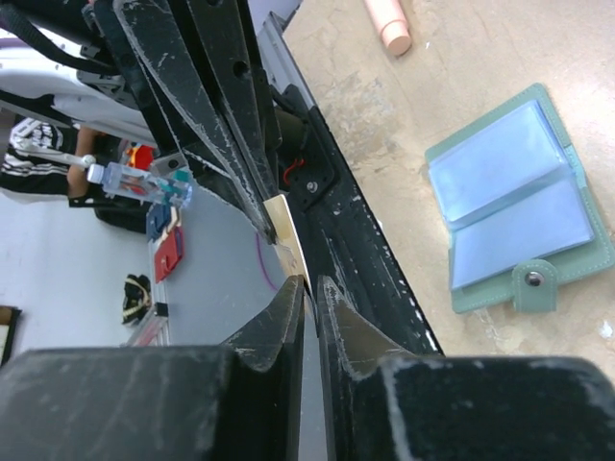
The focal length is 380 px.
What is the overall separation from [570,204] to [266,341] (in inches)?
9.00

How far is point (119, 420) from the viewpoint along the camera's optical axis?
3.0 centimetres

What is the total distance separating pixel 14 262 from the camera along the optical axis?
223.6 cm

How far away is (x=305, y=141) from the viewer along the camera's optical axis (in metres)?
0.478

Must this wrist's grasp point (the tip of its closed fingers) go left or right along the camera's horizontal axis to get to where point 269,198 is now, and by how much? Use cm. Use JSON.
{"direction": "left", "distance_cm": 2.0}

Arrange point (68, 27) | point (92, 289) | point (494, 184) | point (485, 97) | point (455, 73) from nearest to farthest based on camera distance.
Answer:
1. point (68, 27)
2. point (494, 184)
3. point (485, 97)
4. point (455, 73)
5. point (92, 289)

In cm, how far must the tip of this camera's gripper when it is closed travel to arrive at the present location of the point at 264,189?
5.2

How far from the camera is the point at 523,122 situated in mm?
274

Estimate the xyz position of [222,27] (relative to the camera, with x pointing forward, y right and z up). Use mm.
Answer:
(170, -42, 95)

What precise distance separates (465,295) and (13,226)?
9.455 ft

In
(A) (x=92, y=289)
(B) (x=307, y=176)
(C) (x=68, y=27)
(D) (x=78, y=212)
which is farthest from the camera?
(D) (x=78, y=212)

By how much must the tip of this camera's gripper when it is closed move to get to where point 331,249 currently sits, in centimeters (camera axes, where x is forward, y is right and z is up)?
(27.1, 1.9, 0.4)

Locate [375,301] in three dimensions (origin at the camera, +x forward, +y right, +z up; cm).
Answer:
(36.6, 5.8, -6.3)

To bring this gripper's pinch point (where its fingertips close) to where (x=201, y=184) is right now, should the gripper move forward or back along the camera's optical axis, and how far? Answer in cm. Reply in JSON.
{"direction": "forward", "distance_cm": 7.0}

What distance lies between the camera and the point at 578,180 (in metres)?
0.246

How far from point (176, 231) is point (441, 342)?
59.6 cm

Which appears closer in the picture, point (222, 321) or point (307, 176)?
point (307, 176)

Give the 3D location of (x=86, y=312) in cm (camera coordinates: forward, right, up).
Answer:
(231.6, -141.2, -47.2)

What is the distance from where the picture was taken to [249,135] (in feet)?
0.578

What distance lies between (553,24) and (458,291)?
0.215 meters

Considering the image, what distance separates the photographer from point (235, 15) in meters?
0.172

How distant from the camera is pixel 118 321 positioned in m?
2.398

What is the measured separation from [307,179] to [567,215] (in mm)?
297

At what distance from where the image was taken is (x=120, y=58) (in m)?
0.175

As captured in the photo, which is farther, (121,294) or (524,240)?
(121,294)

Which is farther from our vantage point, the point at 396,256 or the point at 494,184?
the point at 396,256

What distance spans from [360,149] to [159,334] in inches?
23.09
